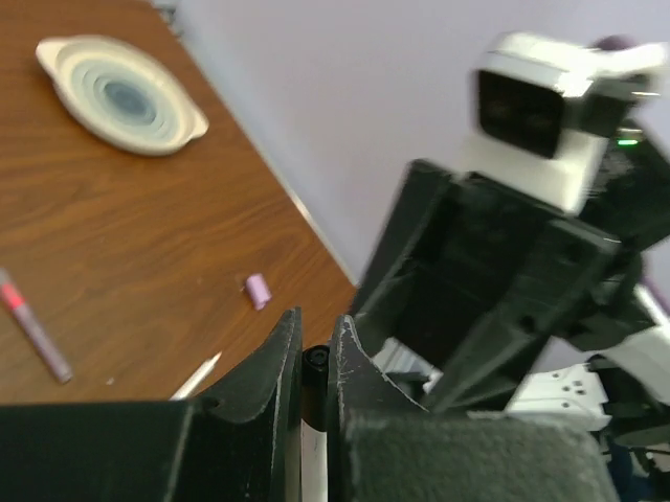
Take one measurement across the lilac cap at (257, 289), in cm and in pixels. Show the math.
Physical span ~ 4.5 cm
Opposite edges: (251, 275), (265, 305)
Span in pixels = sqrt((265 - 251)**2 + (305 - 275)**2) = 33 px
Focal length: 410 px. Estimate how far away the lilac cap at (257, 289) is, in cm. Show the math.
Depth = focal length * physical span / span in pixels = 410 * 4.5 / 33 = 55.9 cm
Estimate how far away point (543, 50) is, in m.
0.15
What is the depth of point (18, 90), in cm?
47.2
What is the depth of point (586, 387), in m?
0.44
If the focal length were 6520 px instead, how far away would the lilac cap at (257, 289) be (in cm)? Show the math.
Depth = focal length * physical span / span in pixels = 6520 * 4.5 / 33 = 889.1 cm
